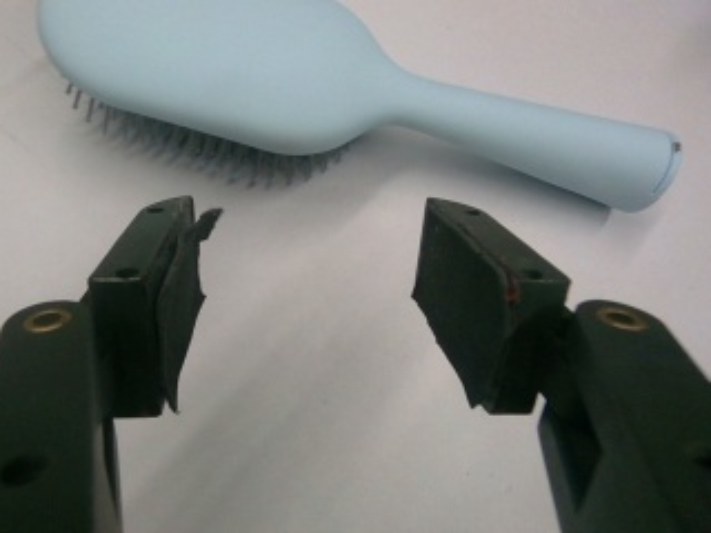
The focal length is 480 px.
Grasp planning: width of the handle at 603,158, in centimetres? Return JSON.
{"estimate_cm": 2.3}
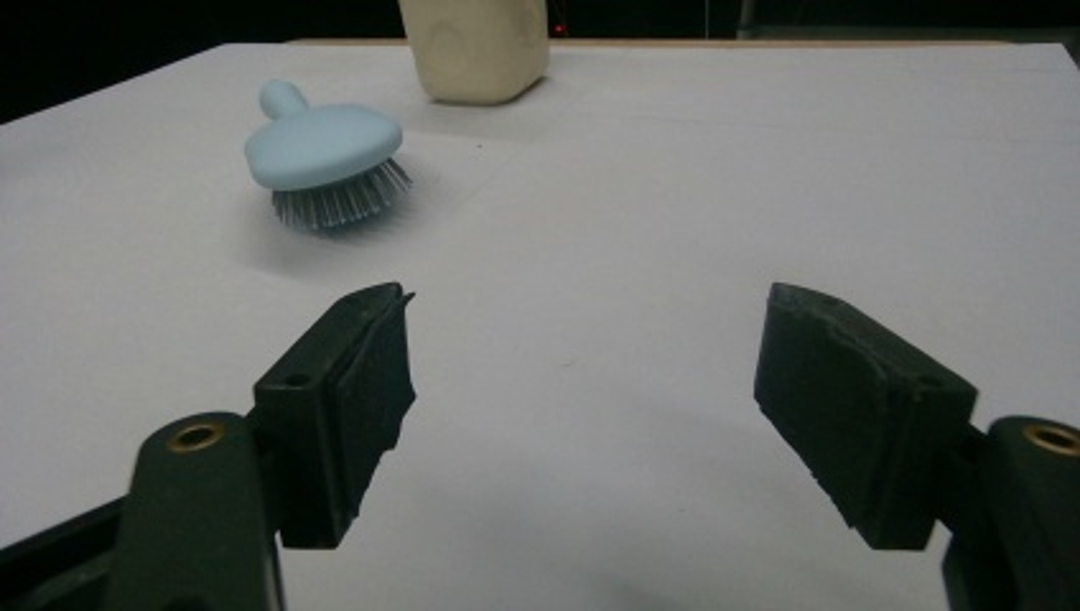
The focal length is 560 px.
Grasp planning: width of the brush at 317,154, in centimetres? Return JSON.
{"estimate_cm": 7.4}
